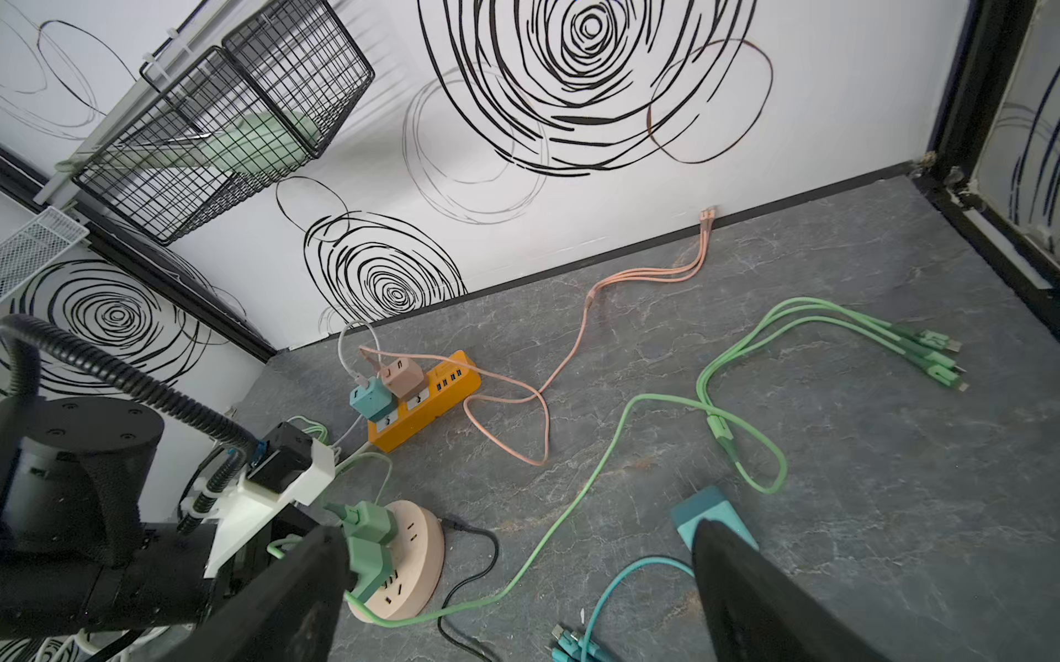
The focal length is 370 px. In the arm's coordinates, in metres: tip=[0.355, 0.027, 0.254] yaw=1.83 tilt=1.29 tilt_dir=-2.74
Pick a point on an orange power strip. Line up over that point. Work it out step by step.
Orange power strip: pixel (454, 382)
Going straight down, the gripper lands at: (675, 654)
Offset right in the image ≈ -0.190 m
Offset up in the image ≈ 0.257 m
Image right, in the arm's axes = (cos(yaw), sin(yaw)) = (cos(1.83), sin(1.83)) = (-0.256, 0.967)
Image up, in the arm's axes = (-sin(yaw), cos(yaw)) = (-0.967, -0.256)
Move = offset right · image right + offset up · image up = -0.190 · (-0.256, 0.967) + 0.257 · (-0.967, -0.256) = (-0.200, -0.250) m
Goal = tip + move = (0.355, 0.027) + (-0.200, -0.250) = (0.155, -0.223) m
Length of the move = √((-0.200)² + (-0.250)²) = 0.320 m
Lined up already (within 0.02 m)? 0.320 ≥ 0.02, so no
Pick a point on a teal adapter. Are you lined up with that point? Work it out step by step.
Teal adapter: pixel (373, 401)
Going straight down, the gripper lands at: (675, 654)
Offset right in the image ≈ -0.290 m
Offset up in the image ≈ 0.242 m
Image right, in the arm's axes = (cos(yaw), sin(yaw)) = (cos(1.83), sin(1.83)) = (-0.256, 0.967)
Image up, in the arm's axes = (-sin(yaw), cos(yaw)) = (-0.967, -0.256)
Move = offset right · image right + offset up · image up = -0.290 · (-0.256, 0.967) + 0.242 · (-0.967, -0.256) = (-0.160, -0.342) m
Goal = tip + move = (0.355, 0.027) + (-0.160, -0.342) = (0.195, -0.315) m
Length of the move = √((-0.160)² + (-0.342)²) = 0.378 m
Lined up (within 0.02 m)? 0.378 ≥ 0.02, so no
